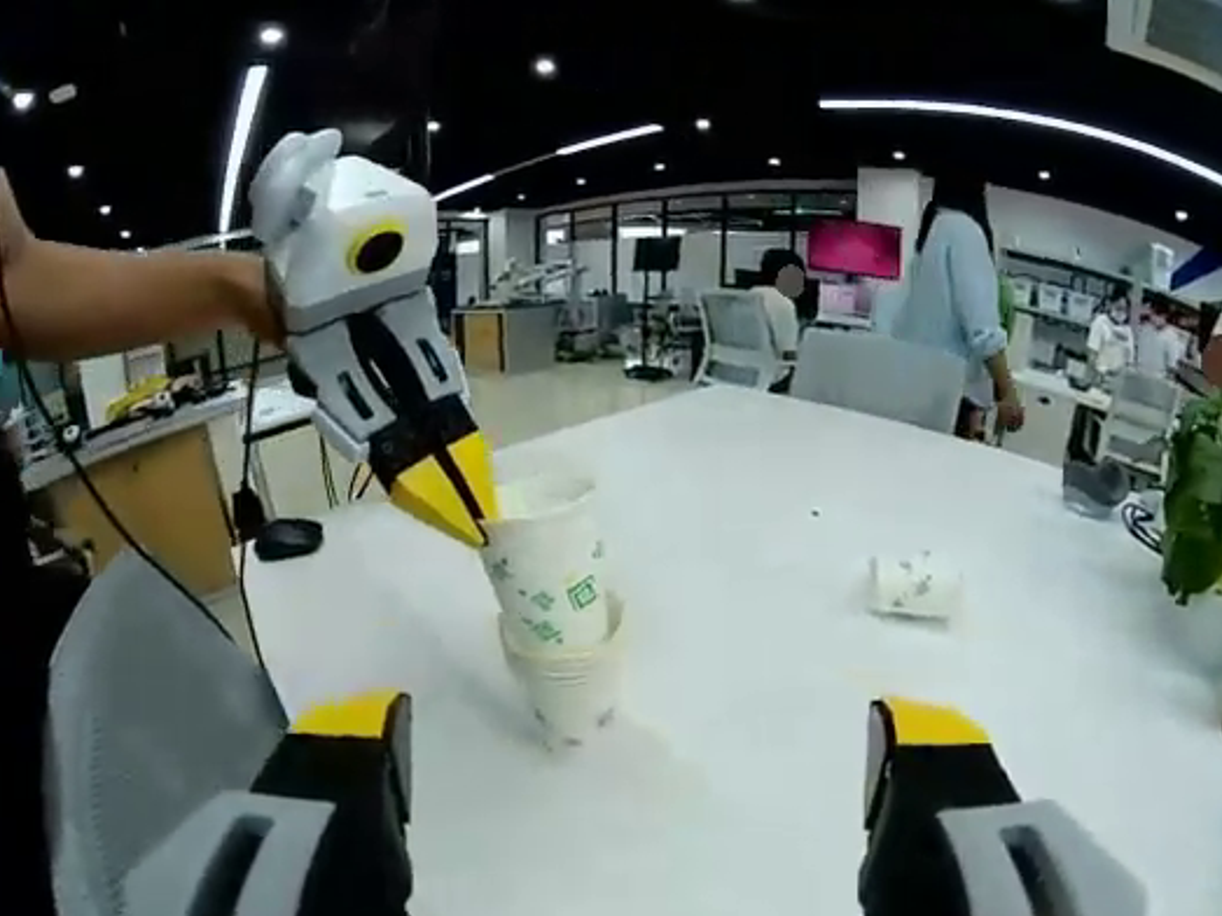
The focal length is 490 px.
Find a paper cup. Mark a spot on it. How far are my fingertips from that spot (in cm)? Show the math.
Where the fingertips would meet: pixel (677, 668), depth: about 12.8 cm
Paper cup: pixel (543, 554), depth: about 21.7 cm
Forward = object depth - fingertip depth = 21.7 - 12.8 = 8.9 cm
Right of the fingertips: about -5.3 cm
Down from the fingertips: about -1.6 cm
Distance = sqrt(forward^2 + right^2 + down^2) = sqrt(8.9^2 + (-5.3)^2 + (-1.6)^2) = 10.5 cm
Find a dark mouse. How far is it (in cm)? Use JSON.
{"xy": [283, 540], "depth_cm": 47.9}
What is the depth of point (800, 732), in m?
0.295
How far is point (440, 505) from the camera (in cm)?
20.3
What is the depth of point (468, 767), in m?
0.263
